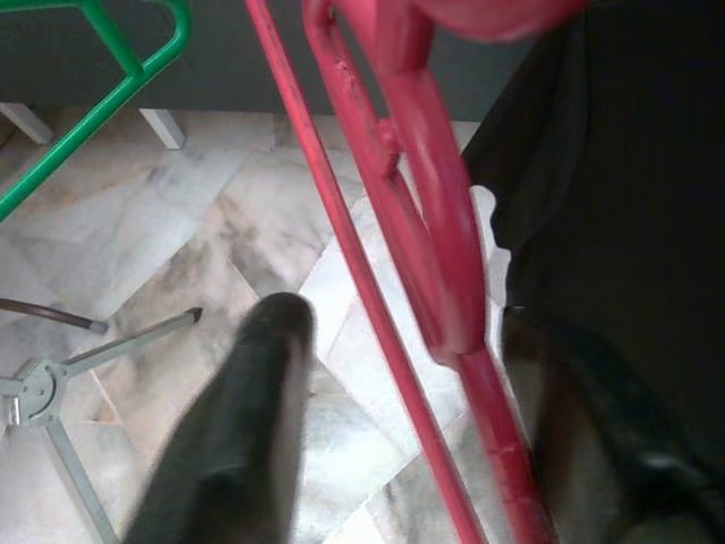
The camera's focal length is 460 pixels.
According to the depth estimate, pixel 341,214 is one hundred fifty-three millimetres from the camera.
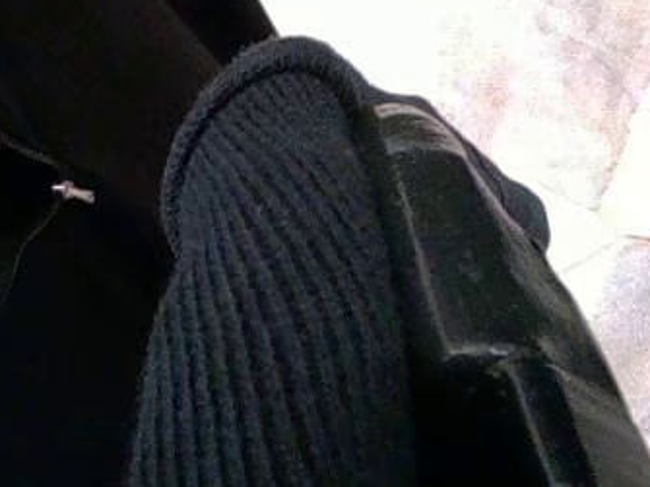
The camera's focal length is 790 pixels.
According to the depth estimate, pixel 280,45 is seventy-seven millimetres from the camera.
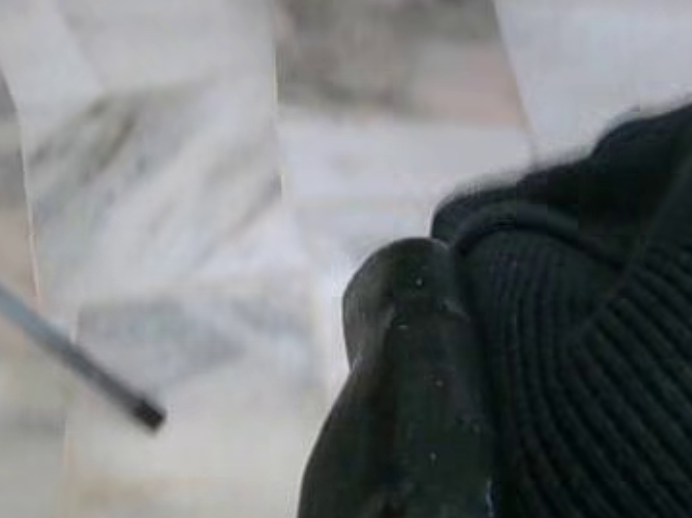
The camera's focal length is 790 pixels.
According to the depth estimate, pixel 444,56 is nine hundred eighty-two millimetres from the camera.
